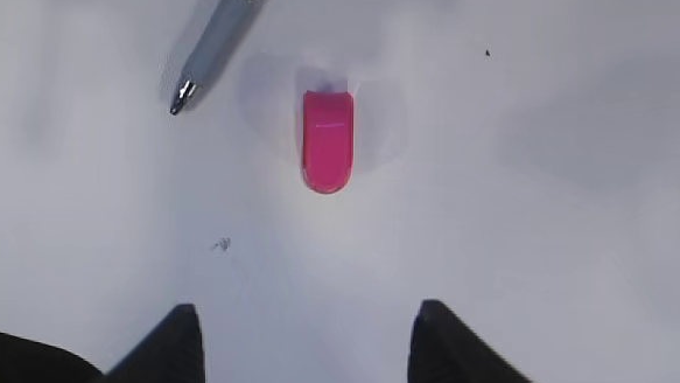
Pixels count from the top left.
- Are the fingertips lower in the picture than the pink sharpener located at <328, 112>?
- Yes.
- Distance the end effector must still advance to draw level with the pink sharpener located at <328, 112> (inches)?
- Approximately 4.3 in.
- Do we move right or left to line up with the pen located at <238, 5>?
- Left.
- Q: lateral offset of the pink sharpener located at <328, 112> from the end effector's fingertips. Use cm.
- Right 1.1 cm.
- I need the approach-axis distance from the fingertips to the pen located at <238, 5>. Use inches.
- Approximately 5.2 in.
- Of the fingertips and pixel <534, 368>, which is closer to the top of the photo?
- The fingertips.
